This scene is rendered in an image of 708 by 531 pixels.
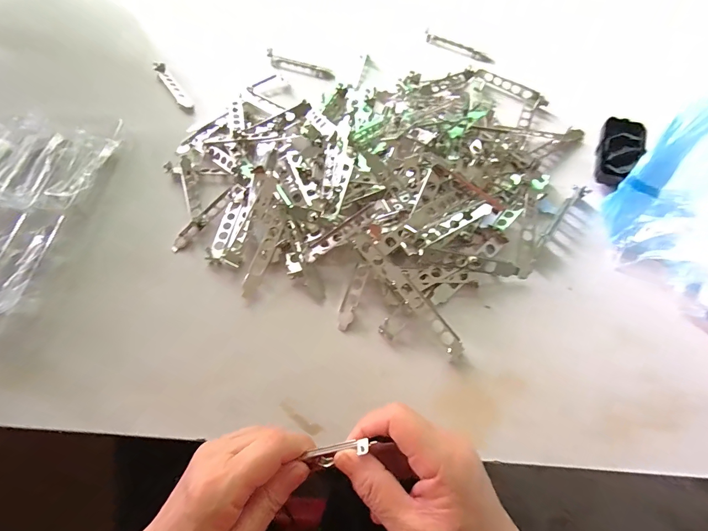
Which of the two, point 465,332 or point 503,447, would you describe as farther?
point 465,332

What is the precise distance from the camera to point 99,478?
1.701 ft

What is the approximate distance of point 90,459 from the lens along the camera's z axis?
0.505 metres

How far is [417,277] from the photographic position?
1.267ft

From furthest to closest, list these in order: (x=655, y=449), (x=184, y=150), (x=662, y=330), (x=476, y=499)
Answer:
(x=184, y=150)
(x=662, y=330)
(x=655, y=449)
(x=476, y=499)

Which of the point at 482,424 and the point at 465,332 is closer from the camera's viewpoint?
the point at 482,424

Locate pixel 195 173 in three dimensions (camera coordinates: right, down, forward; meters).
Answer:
(-0.218, -0.127, 0.466)

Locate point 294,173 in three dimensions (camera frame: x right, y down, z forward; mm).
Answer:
(-78, -122, 446)

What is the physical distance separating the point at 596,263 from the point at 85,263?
0.630 metres

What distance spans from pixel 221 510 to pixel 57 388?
0.986 ft

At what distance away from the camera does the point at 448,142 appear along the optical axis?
472mm

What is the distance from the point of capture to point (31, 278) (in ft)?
1.290

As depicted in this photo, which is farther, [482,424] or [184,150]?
[184,150]

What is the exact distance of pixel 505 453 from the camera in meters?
0.320

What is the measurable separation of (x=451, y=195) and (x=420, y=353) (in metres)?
0.184

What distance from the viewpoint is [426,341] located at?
360 millimetres

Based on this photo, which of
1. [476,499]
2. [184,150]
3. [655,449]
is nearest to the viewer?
[476,499]

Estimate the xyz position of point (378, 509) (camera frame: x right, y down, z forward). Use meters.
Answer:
(0.016, 0.155, 0.215)

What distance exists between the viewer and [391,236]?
39.0 centimetres

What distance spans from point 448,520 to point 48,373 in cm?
44.5

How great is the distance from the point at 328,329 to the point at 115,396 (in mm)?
263

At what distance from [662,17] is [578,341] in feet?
2.413

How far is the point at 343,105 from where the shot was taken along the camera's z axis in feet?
1.645
